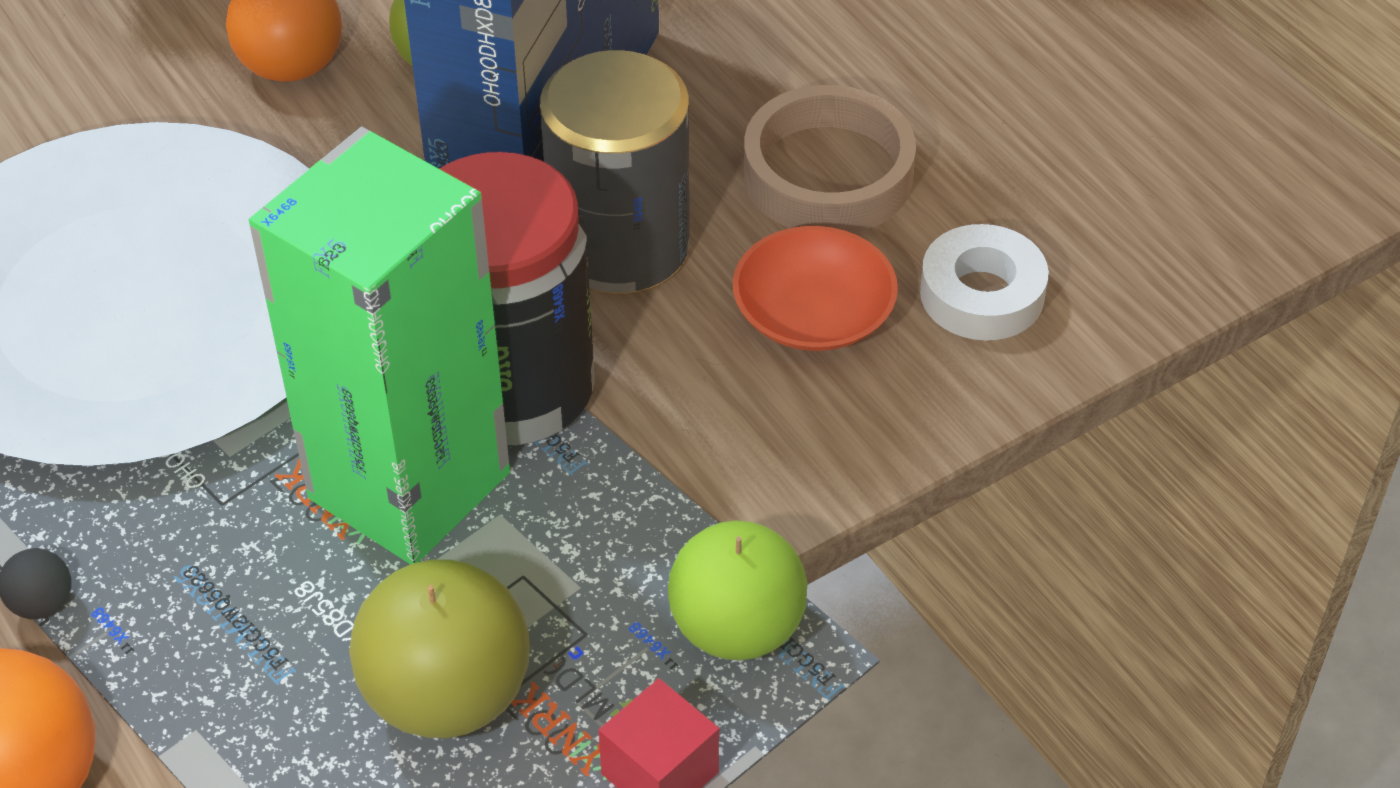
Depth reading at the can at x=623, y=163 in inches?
In this image, the depth of the can at x=623, y=163 is roughly 44.7 inches.
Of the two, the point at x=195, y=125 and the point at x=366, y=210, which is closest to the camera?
Out of the point at x=195, y=125 and the point at x=366, y=210, closest to the camera is the point at x=366, y=210.
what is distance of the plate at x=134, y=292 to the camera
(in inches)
The plate at x=134, y=292 has a depth from the camera of 47.4 inches.
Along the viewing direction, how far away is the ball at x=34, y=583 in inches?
From the look of it, the ball at x=34, y=583 is 41.5 inches from the camera.
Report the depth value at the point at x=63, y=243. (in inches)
Looking through the camera, the point at x=63, y=243 is about 48.3 inches away.
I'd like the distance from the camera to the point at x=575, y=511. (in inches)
From the lens, the point at x=575, y=511 is about 44.0 inches away.
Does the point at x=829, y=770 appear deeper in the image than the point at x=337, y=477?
yes
